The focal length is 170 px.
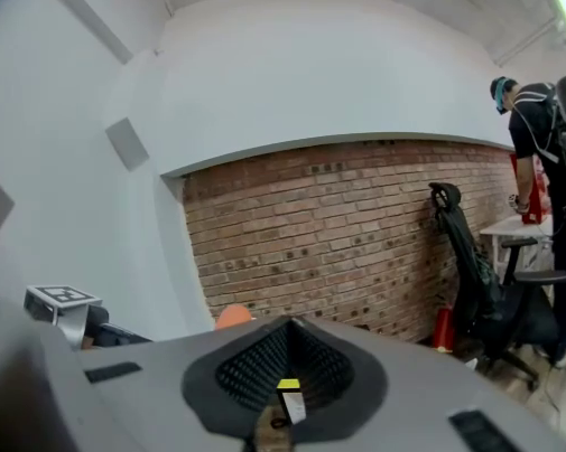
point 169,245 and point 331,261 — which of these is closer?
point 169,245

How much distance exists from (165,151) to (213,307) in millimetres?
839

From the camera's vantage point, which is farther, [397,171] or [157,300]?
[397,171]

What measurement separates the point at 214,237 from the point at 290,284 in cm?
46.3

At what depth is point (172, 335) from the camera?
0.643 meters

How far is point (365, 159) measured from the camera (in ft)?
2.756

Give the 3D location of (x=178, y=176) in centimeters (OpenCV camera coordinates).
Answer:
(-54.8, -26.2, 80.2)

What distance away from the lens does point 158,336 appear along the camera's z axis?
24.75 inches

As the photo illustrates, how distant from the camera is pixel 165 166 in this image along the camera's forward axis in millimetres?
698

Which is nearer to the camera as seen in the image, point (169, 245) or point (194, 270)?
point (169, 245)

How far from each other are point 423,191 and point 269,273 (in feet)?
3.361

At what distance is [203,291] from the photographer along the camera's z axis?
84.8 cm

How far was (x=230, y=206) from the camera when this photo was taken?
84.8 centimetres

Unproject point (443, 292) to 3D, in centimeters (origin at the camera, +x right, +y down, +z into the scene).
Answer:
(108.3, 45.2, 82.8)

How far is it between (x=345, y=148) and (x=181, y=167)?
836 mm

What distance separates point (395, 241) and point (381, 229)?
11.0cm

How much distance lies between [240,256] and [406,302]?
101.5cm

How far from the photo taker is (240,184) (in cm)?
84.8

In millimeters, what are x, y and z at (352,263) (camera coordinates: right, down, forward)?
(365, 198, 837)

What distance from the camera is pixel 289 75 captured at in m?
0.682

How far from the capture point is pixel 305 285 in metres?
0.840
